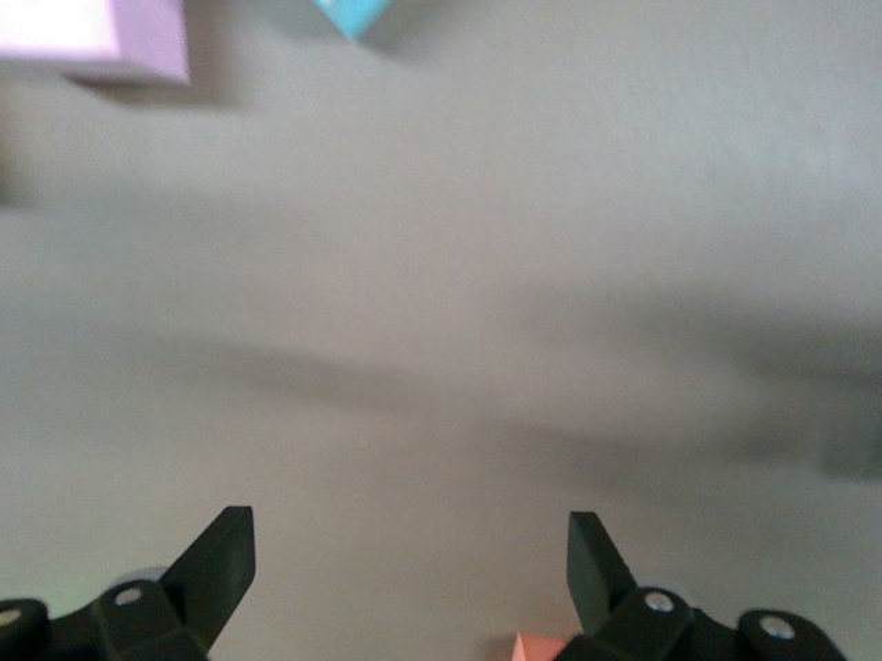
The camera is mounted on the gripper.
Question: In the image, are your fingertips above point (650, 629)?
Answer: Yes.

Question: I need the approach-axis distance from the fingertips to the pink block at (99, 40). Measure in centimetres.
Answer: I'd say 5.5 centimetres.

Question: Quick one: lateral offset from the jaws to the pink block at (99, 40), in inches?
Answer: That's 4.8 inches to the left.

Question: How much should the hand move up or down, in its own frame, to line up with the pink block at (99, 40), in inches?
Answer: It's 6.8 inches up.

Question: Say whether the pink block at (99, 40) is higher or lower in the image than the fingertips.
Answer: In the image, the pink block at (99, 40) appears higher than the fingertips.

